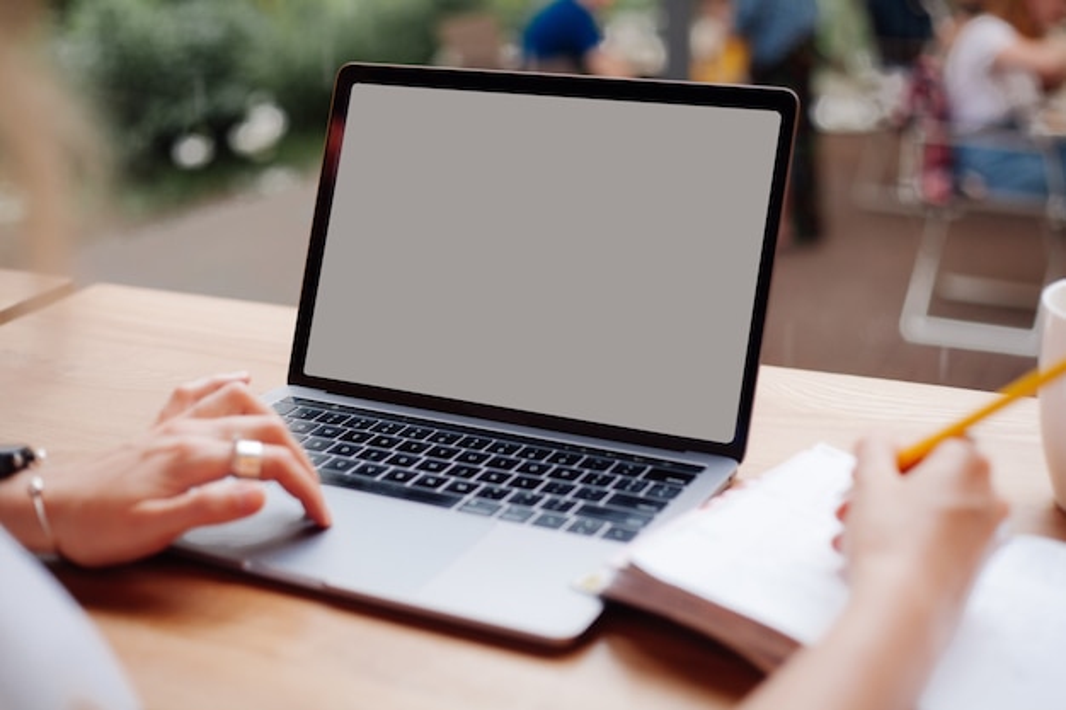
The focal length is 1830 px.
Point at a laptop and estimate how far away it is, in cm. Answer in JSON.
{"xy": [520, 334], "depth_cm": 113.9}
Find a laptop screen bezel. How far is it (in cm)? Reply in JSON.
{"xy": [549, 89], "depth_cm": 115.1}
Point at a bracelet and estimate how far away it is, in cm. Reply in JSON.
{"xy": [41, 511], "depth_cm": 97.2}
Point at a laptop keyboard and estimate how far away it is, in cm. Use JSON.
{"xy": [486, 469], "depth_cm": 106.1}
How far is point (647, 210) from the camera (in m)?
1.114
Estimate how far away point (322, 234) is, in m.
1.196
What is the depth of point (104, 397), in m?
1.207
